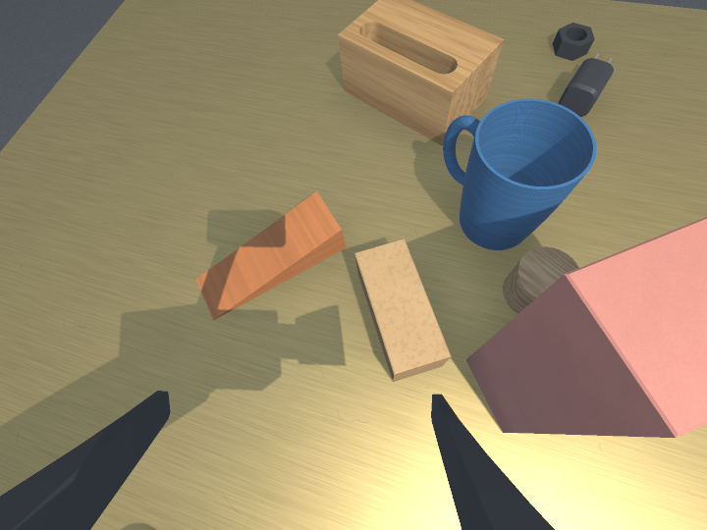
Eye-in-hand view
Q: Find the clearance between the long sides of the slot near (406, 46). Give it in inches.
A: 0.9
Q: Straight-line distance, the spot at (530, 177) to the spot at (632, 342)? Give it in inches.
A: 8.7
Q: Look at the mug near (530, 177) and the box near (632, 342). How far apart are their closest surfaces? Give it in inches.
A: 2.4
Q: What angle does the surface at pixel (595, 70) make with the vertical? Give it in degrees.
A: 90
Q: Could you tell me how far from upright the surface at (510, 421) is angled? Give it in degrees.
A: 0
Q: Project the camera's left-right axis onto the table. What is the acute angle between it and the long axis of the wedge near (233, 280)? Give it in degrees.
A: 30
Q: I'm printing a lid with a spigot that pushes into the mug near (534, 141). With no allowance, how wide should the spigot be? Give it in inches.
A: 2.7
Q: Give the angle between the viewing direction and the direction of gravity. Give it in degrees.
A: 24
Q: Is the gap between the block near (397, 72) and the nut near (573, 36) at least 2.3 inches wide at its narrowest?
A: yes
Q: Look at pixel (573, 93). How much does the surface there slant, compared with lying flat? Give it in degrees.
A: 90
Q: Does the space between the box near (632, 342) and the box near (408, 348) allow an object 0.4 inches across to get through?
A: yes
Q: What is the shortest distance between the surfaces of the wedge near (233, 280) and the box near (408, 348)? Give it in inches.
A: 1.1
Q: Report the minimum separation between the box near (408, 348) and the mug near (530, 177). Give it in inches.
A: 2.2
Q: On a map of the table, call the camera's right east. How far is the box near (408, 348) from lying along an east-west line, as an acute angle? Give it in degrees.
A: 74
